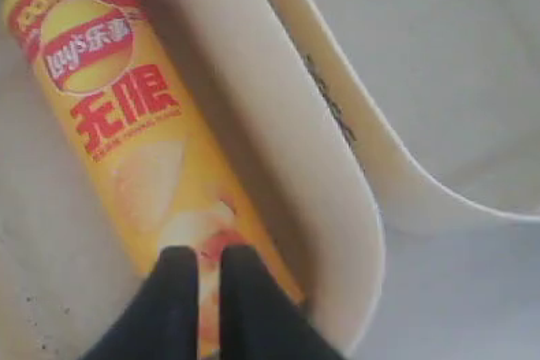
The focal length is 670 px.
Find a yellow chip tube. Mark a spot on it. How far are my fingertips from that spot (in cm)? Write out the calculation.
Where the fingertips would meet: pixel (218, 344), depth ~ 12.0 cm
Yellow chip tube: pixel (123, 114), depth ~ 32.2 cm
Ahead = object depth - fingertip depth = 32.2 - 12.0 = 20.2 cm
Right of the fingertips ~ -4.2 cm
Down from the fingertips ~ -5.6 cm
Total distance = sqrt(ahead**2 + right**2 + down**2) = sqrt(20.2**2 + (-4.2)**2 + (-5.6)**2) = 21.4 cm
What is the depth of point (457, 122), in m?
0.393
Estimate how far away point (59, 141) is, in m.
0.404
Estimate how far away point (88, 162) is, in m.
0.326
